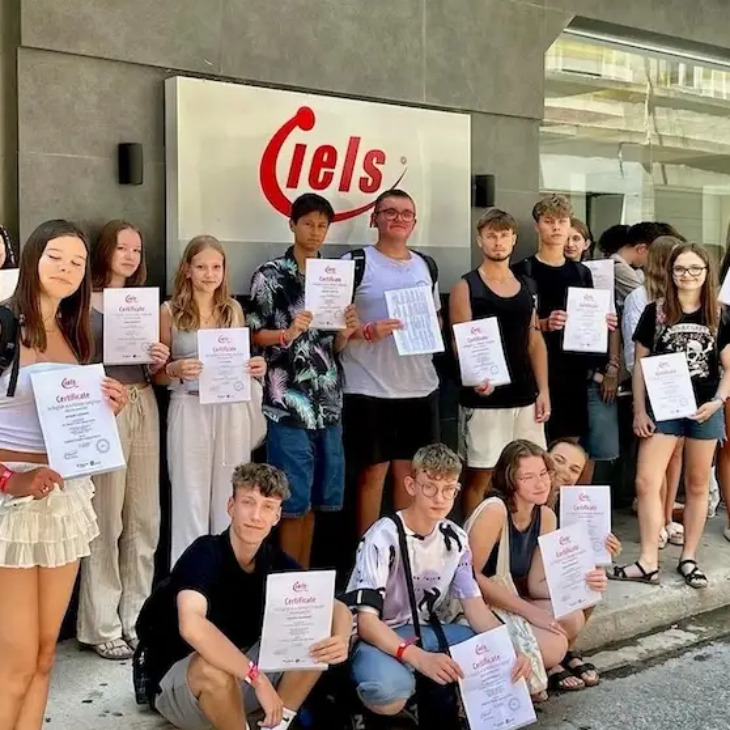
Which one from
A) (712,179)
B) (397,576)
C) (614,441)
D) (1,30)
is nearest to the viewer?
(397,576)

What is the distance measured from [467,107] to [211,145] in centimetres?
208

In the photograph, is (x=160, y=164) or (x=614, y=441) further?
(x=614, y=441)

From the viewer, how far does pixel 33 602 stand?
319 centimetres

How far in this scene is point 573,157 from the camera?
8.23 meters

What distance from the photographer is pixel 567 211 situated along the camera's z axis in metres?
6.25

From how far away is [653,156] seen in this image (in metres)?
9.03

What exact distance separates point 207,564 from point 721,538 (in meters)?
4.48

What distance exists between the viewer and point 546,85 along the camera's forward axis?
7657 mm

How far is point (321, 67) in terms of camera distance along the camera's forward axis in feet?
20.5

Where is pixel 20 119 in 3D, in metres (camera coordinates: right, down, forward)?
(-1.66, -1.18, 5.10)

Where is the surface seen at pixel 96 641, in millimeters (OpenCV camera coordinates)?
(-1208, 1240, 4901)

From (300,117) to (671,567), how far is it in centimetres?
341

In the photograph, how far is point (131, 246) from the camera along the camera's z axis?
16.1 ft

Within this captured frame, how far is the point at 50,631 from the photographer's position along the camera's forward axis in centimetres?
327

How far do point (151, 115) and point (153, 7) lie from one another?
22.3 inches

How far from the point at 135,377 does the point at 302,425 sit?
2.85 feet

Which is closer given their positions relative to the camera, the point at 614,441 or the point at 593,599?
the point at 593,599

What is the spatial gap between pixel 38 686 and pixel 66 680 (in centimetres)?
138

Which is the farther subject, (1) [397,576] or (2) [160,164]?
(2) [160,164]

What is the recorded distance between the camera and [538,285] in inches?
252

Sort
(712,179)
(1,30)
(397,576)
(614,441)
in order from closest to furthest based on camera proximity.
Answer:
(397,576)
(1,30)
(614,441)
(712,179)

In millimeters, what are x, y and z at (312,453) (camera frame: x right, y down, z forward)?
(-261, 431, 5333)
